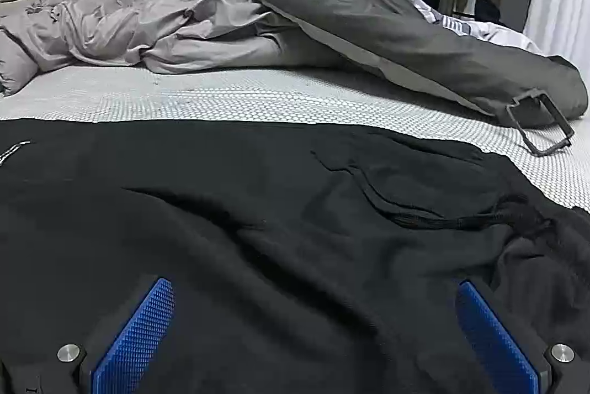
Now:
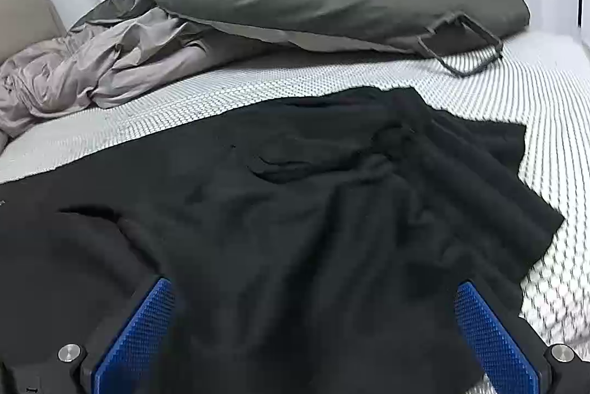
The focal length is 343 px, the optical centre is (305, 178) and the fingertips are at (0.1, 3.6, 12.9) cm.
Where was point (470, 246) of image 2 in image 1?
out of view
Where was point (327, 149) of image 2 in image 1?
[452, 204]
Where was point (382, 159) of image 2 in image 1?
[512, 232]
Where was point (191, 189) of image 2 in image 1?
[304, 205]
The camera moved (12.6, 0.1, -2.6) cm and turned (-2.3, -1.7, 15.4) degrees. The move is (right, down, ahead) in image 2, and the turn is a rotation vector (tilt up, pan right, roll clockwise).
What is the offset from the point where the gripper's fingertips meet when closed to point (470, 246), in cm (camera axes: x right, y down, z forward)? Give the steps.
Match in image 1: out of view, so can't triangulate
Estimated depth ≈ 18.0 cm
Right of the camera ≈ 9.6 cm
Down from the camera ≈ 3.9 cm
Offset = (right, down, depth) − fingertips = (9.6, 3.9, 18.0) − (0.1, 3.6, 12.9) = (9.5, 0.3, 5.1) cm
Would the fingertips close on that exact spot? no
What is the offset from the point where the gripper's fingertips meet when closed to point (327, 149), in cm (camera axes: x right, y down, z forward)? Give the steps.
Match in image 1: (452, 204)
Lens distortion: too large to triangulate
Estimated depth ≈ 30.6 cm
Right of the camera = (x − centre x) × depth ÷ focal length = (327 − 305) × 30.6 ÷ 343 = 2.0 cm
Down from the camera = (y − centre y) × depth ÷ focal length = (149 − 178) × 30.6 ÷ 343 = -2.6 cm
Offset = (right, down, depth) − fingertips = (2.0, -2.6, 30.6) − (0.1, 3.6, 12.9) = (1.9, -6.2, 17.7) cm
Would the fingertips close on that exact spot? no
